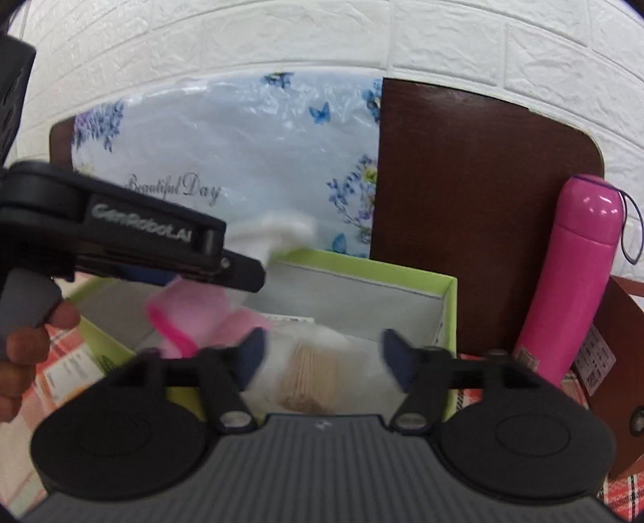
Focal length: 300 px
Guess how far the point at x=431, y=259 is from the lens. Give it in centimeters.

26 cm

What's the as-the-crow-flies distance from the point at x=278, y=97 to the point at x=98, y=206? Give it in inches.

8 in

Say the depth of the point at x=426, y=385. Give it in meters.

0.07 m

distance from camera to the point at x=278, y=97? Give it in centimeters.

24 cm

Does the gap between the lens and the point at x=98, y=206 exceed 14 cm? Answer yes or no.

no

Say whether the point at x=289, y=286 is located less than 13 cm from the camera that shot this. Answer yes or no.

no

